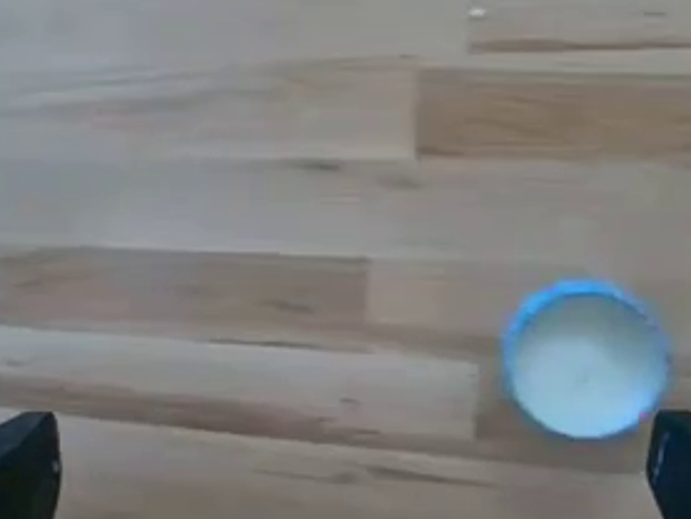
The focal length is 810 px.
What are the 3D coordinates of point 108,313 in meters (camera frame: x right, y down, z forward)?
(-0.120, 0.027, 0.401)

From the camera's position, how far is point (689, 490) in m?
0.099

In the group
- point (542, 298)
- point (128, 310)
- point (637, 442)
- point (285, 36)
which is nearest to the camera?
point (542, 298)

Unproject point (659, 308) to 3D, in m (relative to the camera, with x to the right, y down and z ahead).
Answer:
(0.130, 0.021, 0.341)

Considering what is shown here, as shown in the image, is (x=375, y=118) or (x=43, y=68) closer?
(x=375, y=118)

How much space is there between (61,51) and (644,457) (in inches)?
13.05

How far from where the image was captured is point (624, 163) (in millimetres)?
341

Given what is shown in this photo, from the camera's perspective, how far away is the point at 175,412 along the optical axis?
396 mm

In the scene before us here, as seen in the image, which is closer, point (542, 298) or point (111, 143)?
point (542, 298)

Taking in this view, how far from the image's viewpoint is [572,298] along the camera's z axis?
318 millimetres

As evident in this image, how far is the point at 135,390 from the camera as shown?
400mm

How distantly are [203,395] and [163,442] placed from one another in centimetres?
3.4

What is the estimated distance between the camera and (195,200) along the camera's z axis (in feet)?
1.266

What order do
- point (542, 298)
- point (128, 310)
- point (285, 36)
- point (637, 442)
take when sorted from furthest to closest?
point (128, 310)
point (285, 36)
point (637, 442)
point (542, 298)

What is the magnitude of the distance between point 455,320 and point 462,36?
12.3cm

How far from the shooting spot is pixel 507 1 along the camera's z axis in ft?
1.139

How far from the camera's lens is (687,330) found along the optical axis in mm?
339

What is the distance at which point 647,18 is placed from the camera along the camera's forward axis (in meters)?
0.335

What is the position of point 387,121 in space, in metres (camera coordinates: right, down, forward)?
(0.018, -0.061, 0.362)

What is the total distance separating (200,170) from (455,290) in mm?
132

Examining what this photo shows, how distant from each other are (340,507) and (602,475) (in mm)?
119

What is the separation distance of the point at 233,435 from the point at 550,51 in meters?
0.226

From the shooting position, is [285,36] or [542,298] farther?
[285,36]
